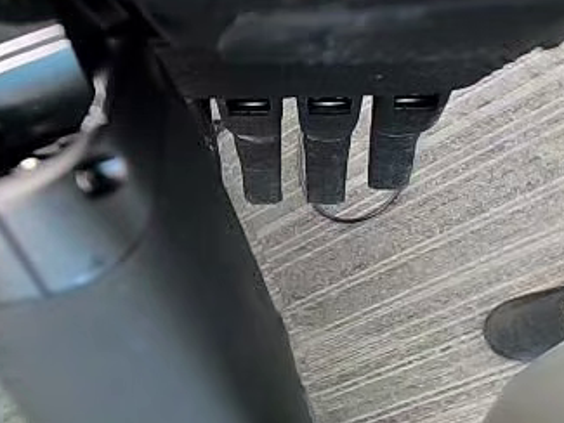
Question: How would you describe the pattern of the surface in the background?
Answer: It is a greyish surface with lighter diagonal stripes.

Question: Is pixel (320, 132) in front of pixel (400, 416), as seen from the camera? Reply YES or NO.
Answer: YES

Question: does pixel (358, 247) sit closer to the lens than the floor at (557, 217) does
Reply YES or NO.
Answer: NO

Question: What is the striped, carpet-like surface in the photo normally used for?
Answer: It is normally used as a floor covering for people to walk on.

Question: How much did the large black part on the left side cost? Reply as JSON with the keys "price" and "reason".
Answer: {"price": null, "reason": "The photo doesn't show what it cost, so I can't tell."}

